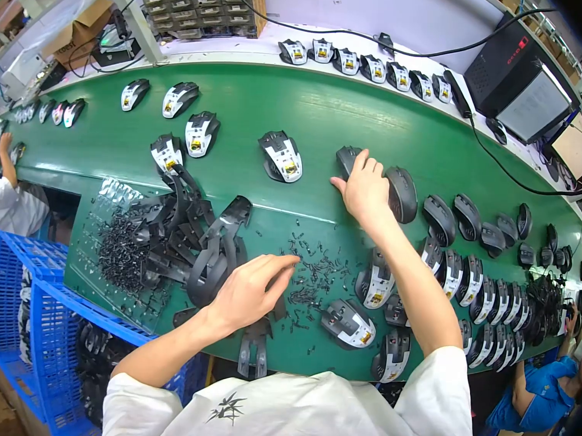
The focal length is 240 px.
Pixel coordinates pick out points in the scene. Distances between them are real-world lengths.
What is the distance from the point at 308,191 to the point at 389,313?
0.937 ft

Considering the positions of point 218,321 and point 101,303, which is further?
point 101,303

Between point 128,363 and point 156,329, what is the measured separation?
12.3cm

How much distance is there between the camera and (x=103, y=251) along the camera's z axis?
0.384 meters

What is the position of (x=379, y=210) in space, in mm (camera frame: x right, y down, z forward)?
(139, -13, 352)

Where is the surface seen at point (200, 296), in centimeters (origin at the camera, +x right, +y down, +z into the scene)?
(-15.2, 13.3, 36.4)

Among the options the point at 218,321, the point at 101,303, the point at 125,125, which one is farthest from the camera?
the point at 125,125

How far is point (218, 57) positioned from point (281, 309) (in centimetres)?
66.5

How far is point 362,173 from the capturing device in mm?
407

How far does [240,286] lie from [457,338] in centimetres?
33.5

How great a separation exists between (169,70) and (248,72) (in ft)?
0.831

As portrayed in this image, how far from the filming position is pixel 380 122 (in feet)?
1.665

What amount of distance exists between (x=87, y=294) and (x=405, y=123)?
887mm

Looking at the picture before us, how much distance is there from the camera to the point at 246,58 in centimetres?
53.3

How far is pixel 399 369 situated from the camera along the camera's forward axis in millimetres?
352

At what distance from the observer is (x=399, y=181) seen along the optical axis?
43.8 centimetres

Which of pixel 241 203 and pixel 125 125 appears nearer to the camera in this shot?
pixel 241 203

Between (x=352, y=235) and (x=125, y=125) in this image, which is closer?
(x=352, y=235)

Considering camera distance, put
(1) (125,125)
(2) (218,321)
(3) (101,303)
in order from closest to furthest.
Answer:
(2) (218,321)
(3) (101,303)
(1) (125,125)

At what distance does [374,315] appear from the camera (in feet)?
1.315

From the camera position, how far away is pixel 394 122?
512mm

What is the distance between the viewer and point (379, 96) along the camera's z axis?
54.3 centimetres

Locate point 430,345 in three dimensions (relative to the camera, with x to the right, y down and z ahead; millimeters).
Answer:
(212, 183, 266)
